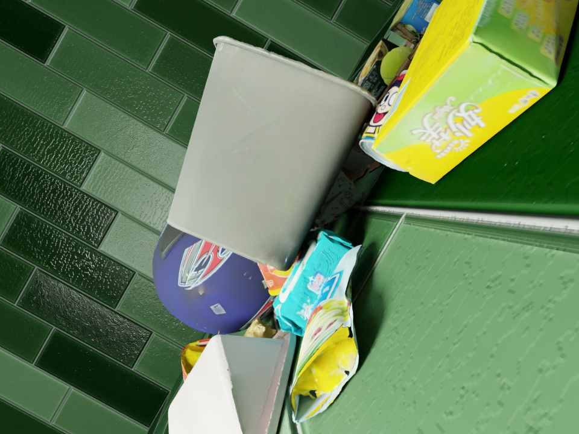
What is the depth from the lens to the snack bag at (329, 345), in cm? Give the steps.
Opposite edges: (353, 247), (315, 415)
Real size across the line of sight: about 16.2 cm
Size in the image = sqrt((353 - 315)^2 + (415 - 247)^2) = 172 px
Focal length: about 550 px
Depth = focal length * real size / size in the image = 550 * 16.2 / 172 = 51.8 cm
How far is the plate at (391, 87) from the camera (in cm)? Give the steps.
Opposite edges: (403, 46), (367, 139)
Real size across the line of sight: about 19.1 cm
Size in the image = sqrt((403 - 367)^2 + (139 - 46)^2) = 100 px
Depth = focal length * real size / size in the image = 550 * 19.1 / 100 = 105.0 cm
